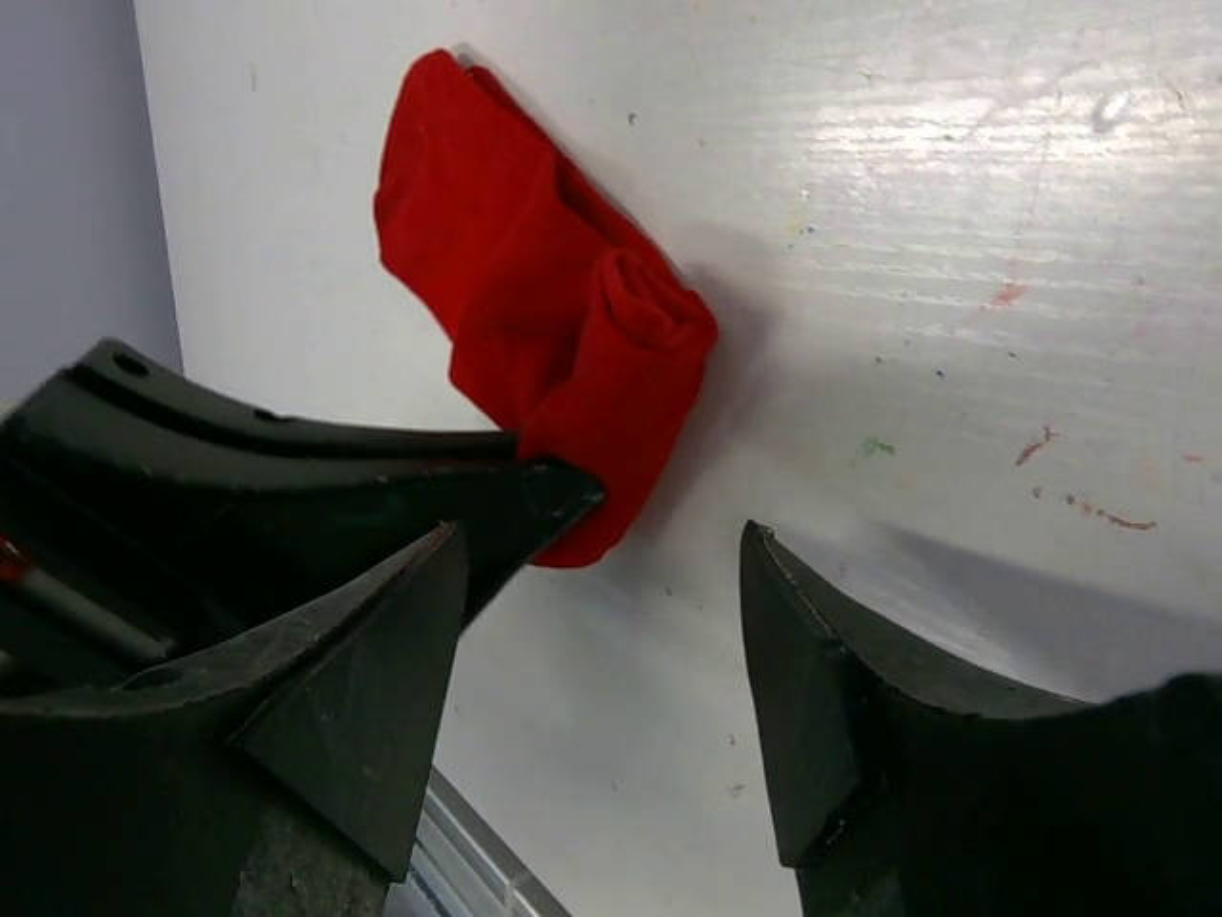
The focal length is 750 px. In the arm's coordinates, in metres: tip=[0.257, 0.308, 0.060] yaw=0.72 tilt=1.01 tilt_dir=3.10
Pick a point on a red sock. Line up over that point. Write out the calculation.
Red sock: pixel (562, 272)
Spot straight below the gripper: (761, 497)
Error right in the picture ≈ -0.062 m
Error up in the picture ≈ 0.052 m
Picture right, in the arm's axes = (cos(yaw), sin(yaw)) = (cos(0.72), sin(0.72)) = (0.752, 0.659)
Picture up, in the arm's axes = (-sin(yaw), cos(yaw)) = (-0.659, 0.752)
Move = error right × picture right + error up × picture up = -0.062 × (0.752, 0.659) + 0.052 × (-0.659, 0.752) = (-0.081, -0.002) m
Target = tip + move = (0.257, 0.308) + (-0.081, -0.002) = (0.176, 0.306) m
Distance to move = √((-0.081)² + (-0.002)²) = 0.081 m
Lined up already (within 0.02 m)? 0.081 ≥ 0.02, so no
